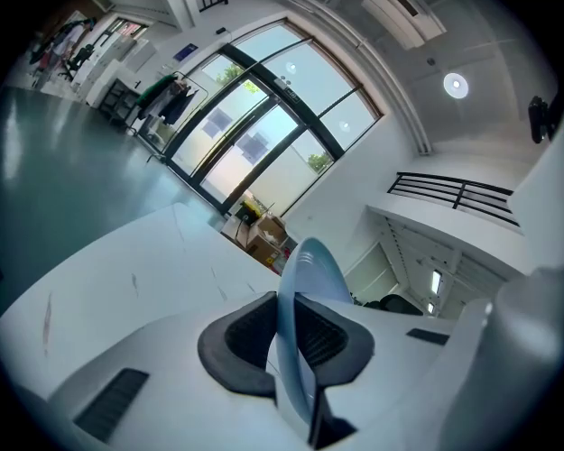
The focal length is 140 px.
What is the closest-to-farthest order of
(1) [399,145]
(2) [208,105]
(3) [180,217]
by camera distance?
(3) [180,217] < (2) [208,105] < (1) [399,145]

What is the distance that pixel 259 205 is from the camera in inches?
103.21

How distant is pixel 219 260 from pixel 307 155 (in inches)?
107.16

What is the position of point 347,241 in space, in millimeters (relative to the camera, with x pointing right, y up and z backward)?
(1523, -367, -2964)

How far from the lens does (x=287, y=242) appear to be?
7.290 ft

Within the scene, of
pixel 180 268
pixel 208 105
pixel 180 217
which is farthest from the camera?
pixel 208 105

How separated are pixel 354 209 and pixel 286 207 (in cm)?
146.8

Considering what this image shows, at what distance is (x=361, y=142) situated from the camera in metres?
2.33

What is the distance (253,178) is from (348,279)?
3.55 meters

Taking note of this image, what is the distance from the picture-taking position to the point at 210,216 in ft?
6.85

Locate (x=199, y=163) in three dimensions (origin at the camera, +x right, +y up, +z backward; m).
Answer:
(-1.505, 1.135, -2.153)

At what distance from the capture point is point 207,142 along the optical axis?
2.07 metres

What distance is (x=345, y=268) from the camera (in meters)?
3.25

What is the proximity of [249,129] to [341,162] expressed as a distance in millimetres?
1850

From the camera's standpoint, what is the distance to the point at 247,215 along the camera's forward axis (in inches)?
90.63

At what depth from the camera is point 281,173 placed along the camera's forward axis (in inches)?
100.09

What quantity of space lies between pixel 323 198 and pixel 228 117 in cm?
234.8

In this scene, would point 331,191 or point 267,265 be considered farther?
point 331,191

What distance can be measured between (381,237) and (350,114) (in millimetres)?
3143

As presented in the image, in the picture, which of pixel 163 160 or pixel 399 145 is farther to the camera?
pixel 399 145

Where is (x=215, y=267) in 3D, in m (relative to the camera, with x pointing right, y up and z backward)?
(-0.173, -0.109, -0.324)

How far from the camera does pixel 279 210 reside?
9.046 feet
